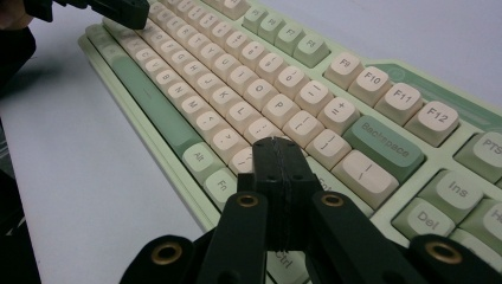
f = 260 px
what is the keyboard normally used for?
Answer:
it's used for typing text and commands into a computer.
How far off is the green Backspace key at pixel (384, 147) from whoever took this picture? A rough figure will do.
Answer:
13 centimetres, roughly.
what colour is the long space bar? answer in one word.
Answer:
green
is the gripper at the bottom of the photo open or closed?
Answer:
the gripper looks closed, with its fingertips together.
